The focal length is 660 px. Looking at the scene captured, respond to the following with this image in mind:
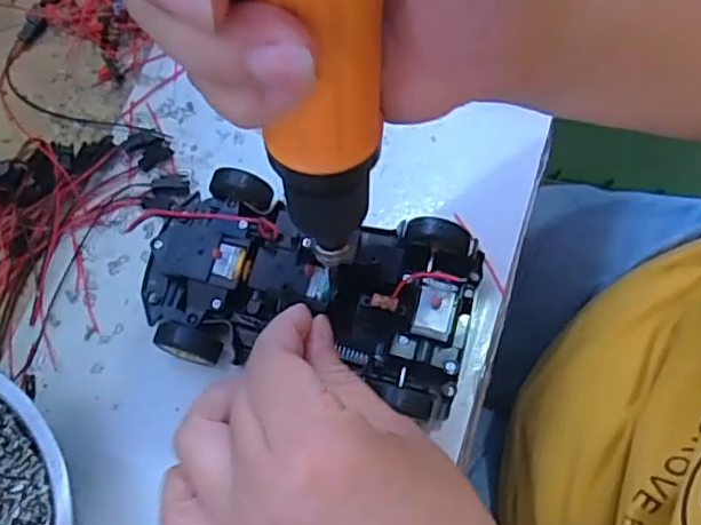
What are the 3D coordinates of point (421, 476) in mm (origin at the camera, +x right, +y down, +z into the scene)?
(21, 63, 192)

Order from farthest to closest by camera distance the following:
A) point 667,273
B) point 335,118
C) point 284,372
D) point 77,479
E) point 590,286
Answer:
point 590,286 → point 667,273 → point 77,479 → point 284,372 → point 335,118

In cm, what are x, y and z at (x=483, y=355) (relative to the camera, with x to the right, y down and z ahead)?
(6.0, 4.2, 30.2)

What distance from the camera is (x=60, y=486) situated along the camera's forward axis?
0.242 metres

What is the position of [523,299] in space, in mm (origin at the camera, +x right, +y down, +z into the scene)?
(109, 24, 425)

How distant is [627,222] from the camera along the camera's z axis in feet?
1.437

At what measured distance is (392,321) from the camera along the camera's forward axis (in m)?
0.289

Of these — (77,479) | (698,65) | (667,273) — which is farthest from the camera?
(667,273)

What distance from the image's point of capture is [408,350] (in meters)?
0.272

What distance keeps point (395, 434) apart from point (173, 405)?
123 millimetres

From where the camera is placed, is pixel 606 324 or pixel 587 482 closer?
pixel 587 482

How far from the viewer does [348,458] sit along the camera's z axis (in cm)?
18.6

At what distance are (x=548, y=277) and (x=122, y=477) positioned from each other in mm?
283

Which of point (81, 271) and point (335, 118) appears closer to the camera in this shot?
point (335, 118)

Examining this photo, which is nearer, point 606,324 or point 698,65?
point 698,65

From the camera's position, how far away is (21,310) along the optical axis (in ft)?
0.991

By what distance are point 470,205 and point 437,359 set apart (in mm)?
85

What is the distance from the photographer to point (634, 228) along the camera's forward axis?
43.4 centimetres

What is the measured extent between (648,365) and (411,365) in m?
0.125

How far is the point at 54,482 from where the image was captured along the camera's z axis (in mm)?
242

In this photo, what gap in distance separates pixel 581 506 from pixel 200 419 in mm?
192

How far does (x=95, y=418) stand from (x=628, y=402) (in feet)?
0.816

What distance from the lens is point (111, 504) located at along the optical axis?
27.6cm
